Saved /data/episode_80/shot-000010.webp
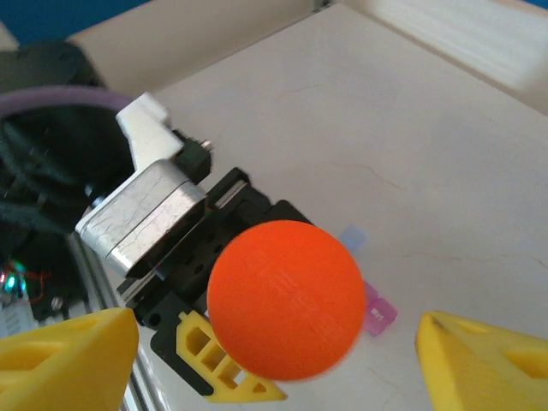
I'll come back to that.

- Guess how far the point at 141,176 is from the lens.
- 0.125 m.
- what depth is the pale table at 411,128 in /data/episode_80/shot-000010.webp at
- 0.558 m.
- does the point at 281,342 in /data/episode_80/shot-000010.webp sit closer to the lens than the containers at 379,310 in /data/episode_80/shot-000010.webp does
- Yes.
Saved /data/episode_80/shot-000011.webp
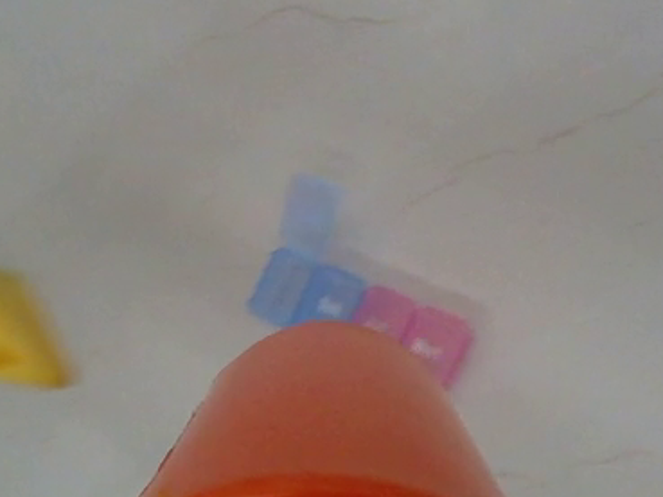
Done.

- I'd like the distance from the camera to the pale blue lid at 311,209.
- 0.407 m.
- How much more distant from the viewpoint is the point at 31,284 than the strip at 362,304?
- 0.086 m.
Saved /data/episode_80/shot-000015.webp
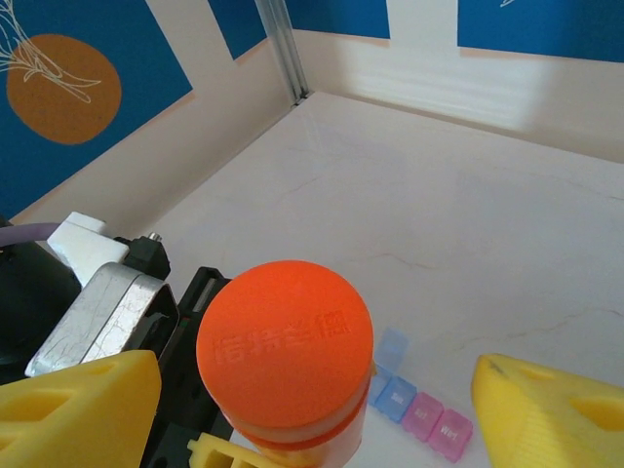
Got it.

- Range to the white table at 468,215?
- 0.533 m.
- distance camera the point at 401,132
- 0.692 m.
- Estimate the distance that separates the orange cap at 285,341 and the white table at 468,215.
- 0.489 m.
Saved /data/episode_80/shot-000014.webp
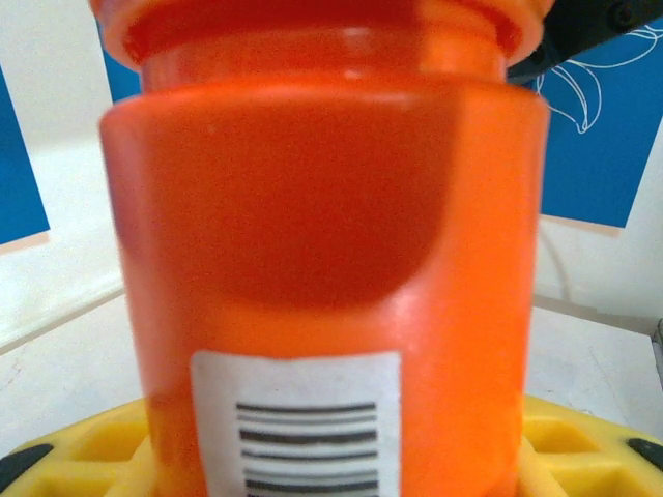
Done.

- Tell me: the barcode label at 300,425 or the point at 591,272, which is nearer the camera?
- The barcode label at 300,425.
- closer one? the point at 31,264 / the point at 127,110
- The point at 127,110.
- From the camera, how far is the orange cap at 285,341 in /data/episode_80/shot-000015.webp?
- 0.104 m.
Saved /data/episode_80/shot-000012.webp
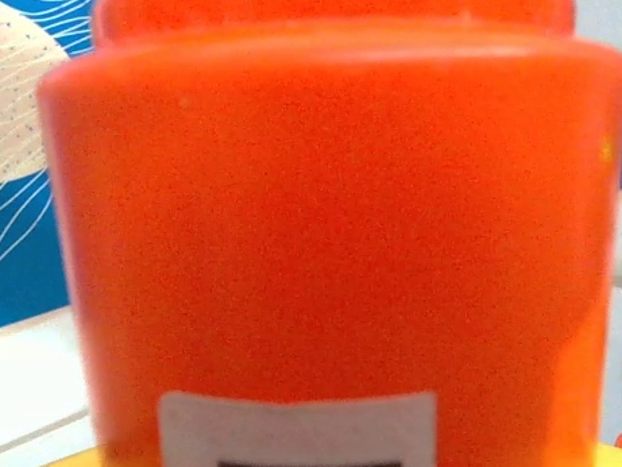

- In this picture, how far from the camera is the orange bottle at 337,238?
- 0.043 m.
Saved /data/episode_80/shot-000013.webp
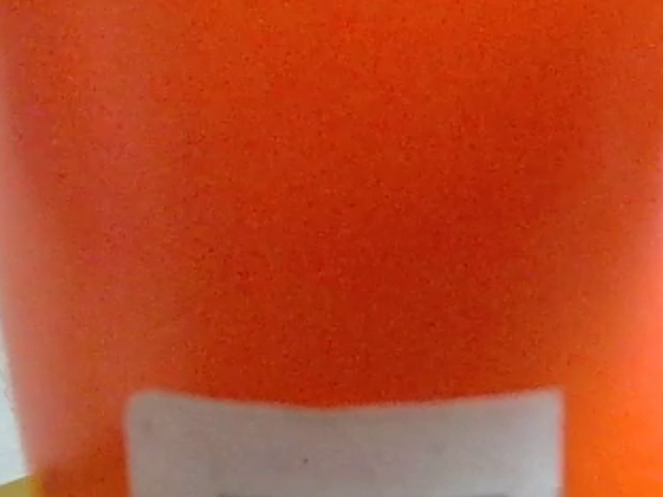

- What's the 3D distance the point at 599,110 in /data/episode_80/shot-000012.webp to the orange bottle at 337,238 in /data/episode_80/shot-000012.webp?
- 0.027 m.
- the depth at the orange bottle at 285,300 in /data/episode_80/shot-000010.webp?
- 0.100 m.
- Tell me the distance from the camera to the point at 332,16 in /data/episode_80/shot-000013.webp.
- 0.042 m.
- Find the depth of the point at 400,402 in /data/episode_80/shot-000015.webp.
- 0.379 m.
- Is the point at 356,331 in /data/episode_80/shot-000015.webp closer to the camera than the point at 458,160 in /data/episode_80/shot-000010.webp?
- Yes.
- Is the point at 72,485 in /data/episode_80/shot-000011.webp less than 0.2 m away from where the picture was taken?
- No.
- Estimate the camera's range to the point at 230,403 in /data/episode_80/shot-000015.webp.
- 0.095 m.
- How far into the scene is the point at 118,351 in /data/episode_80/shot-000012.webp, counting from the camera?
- 0.051 m.
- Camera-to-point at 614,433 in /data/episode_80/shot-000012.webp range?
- 0.463 m.
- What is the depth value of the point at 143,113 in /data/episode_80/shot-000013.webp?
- 0.046 m.
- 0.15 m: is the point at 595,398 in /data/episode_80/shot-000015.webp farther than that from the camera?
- No.
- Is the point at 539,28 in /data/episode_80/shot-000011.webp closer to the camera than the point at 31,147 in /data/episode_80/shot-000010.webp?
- No.
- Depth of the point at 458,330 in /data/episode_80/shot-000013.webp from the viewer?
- 0.046 m.
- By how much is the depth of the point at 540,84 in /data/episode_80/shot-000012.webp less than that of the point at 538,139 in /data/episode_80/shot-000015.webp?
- 0.558 m.
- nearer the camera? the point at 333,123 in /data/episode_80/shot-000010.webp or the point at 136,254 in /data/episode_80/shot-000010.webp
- The point at 136,254 in /data/episode_80/shot-000010.webp.
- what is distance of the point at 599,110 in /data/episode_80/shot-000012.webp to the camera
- 0.046 m.
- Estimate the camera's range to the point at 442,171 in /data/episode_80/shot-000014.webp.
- 0.046 m.
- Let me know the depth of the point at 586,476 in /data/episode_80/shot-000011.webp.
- 0.329 m.
